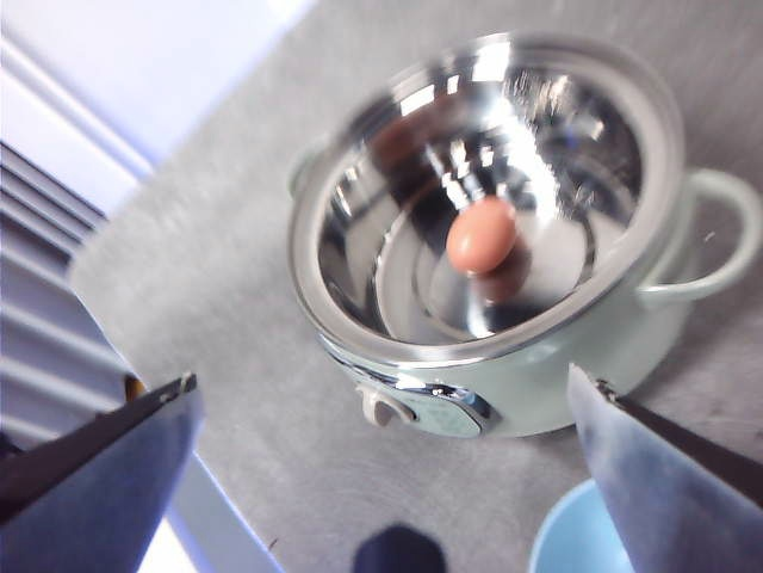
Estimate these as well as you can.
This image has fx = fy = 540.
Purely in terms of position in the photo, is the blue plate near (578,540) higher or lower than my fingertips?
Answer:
lower
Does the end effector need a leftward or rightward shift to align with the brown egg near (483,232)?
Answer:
right
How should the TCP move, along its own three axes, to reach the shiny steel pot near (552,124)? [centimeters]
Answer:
right: 10.8cm, up: 4.2cm, forward: 25.7cm
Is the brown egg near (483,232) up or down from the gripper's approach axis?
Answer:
down
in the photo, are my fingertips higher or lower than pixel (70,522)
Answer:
higher
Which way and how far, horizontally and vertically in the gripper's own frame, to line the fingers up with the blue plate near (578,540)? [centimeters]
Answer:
right: 10.0cm, down: 15.8cm
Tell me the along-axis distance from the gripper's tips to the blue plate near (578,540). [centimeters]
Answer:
10.3cm
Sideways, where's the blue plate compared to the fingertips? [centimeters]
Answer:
right: 10.0cm
